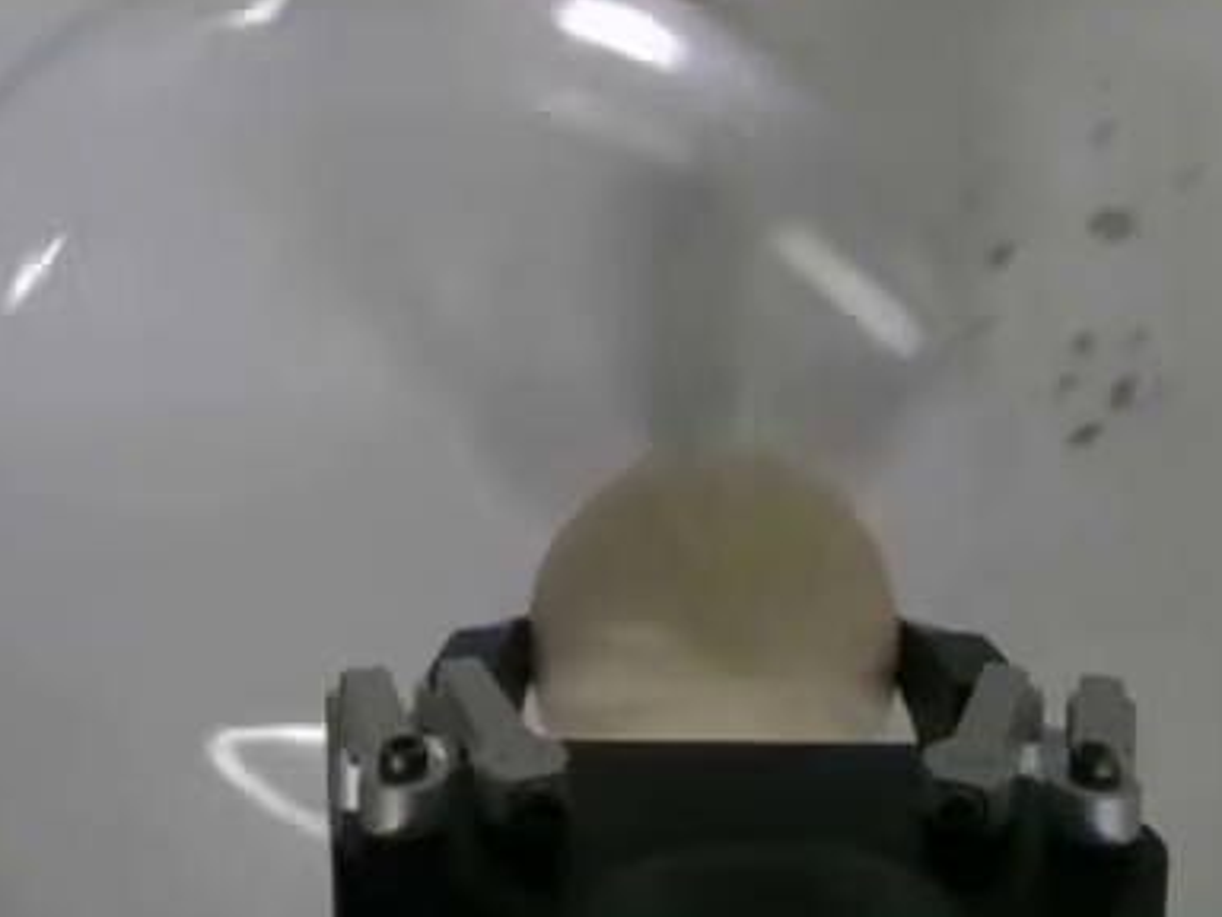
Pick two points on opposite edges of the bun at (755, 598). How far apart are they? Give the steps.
Physical span: about 7.5 cm
Endpoints: (533, 598), (892, 598)
Span in pixels = 892 - 533 = 359 px
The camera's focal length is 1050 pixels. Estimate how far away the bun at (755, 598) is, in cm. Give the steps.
Distance from the camera = focal length * physical span / span in pixels = 1050 * 7.5 / 359 = 21.9 cm
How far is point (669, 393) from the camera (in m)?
0.320
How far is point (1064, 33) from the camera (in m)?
0.344
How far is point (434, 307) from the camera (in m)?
0.314
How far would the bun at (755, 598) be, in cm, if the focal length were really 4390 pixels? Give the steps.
Distance from the camera = focal length * physical span / span in pixels = 4390 * 7.5 / 359 = 91.7 cm
